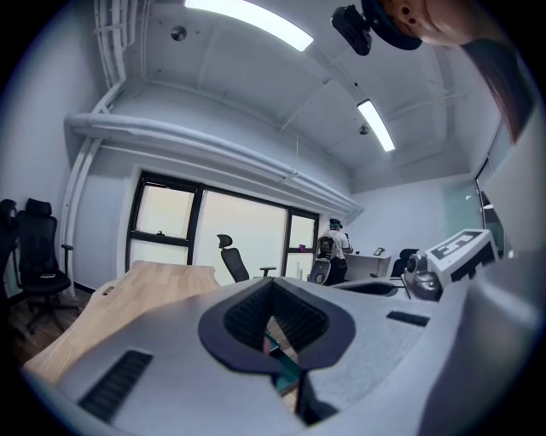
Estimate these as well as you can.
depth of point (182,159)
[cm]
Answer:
144.4 cm.
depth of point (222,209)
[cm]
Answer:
204.3 cm.
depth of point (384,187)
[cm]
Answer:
263.8 cm.
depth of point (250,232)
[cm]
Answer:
227.5 cm.
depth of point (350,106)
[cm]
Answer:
163.0 cm.
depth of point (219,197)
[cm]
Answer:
203.4 cm.
